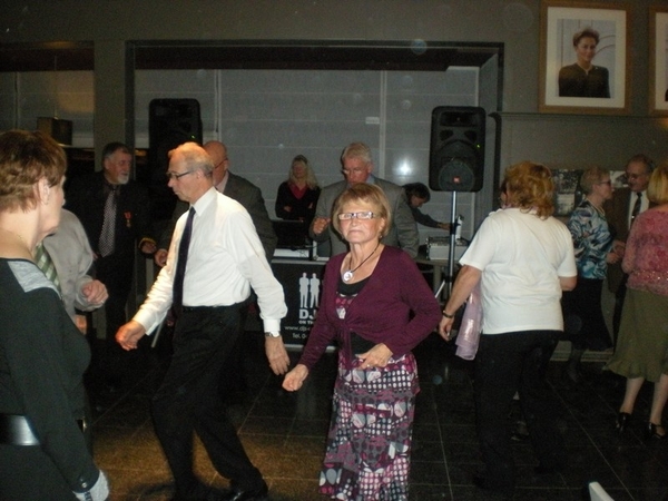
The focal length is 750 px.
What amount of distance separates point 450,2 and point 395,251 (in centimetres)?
418

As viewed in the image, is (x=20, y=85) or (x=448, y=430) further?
(x=20, y=85)

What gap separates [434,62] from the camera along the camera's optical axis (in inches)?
378

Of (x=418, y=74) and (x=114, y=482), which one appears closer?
(x=114, y=482)

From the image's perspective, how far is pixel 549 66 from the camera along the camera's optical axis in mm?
6504

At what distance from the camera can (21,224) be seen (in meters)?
1.75

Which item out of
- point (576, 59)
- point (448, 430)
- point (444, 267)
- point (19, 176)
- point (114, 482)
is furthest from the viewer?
point (444, 267)

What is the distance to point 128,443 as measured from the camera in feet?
14.4

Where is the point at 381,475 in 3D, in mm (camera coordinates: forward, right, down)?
(2930, 184, 878)

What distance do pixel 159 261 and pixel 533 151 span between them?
3.45m

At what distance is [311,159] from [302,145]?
0.79 ft

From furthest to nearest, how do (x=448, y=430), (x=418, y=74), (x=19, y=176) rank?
(x=418, y=74) > (x=448, y=430) > (x=19, y=176)

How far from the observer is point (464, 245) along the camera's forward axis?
814cm

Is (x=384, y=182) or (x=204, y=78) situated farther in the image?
(x=204, y=78)

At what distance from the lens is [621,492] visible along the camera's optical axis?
3.79m

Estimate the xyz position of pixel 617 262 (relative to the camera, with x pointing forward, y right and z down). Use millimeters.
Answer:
(5715, 2153, 89)

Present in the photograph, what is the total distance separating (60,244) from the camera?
3.59 m

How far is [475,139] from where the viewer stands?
6.71 metres

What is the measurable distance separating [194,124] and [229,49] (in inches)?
74.9

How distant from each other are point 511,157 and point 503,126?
28 centimetres

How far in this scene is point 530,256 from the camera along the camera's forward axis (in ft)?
11.5

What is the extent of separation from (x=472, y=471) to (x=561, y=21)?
416 cm

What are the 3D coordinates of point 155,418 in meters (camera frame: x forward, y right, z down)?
(3.23, -0.77, 0.72)
